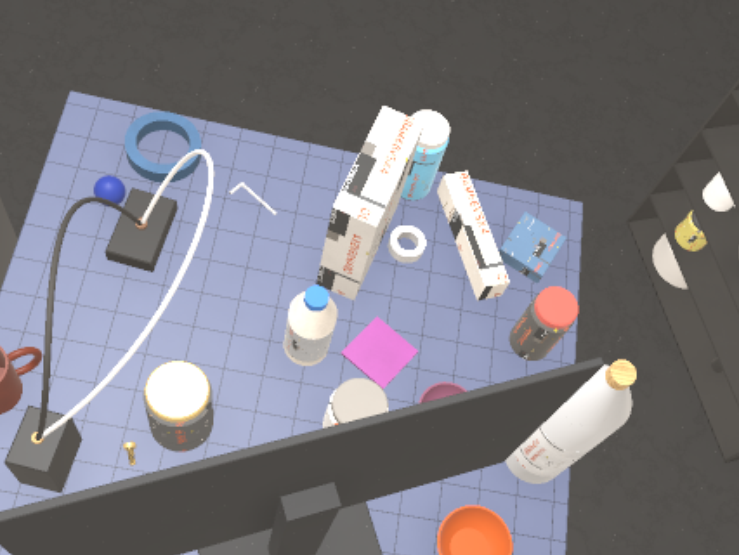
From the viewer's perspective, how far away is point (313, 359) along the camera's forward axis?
1.222m

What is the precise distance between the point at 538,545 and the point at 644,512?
0.997 meters

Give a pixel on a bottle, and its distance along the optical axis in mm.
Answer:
[576,425], 1008 mm

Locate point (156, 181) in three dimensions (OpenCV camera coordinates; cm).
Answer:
(-30.6, -13.7, 133.4)

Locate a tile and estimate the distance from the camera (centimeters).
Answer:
(379, 352), 125.9 centimeters

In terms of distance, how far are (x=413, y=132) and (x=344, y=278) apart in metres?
0.220

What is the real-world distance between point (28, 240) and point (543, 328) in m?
0.713

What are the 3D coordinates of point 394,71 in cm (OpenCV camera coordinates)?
(7.3, -56.3, 253.5)

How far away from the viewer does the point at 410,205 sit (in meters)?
1.385

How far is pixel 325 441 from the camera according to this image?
2.438 feet

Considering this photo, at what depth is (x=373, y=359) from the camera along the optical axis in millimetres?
1253

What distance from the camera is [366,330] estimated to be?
1.272m

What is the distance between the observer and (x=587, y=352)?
7.295 feet

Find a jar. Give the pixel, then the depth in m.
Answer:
[543,323], 1.193 m

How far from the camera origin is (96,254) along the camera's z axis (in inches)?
49.99

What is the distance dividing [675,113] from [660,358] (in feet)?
2.606

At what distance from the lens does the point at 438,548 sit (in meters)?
1.116

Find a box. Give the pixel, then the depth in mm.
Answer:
(368, 202), 1126 mm
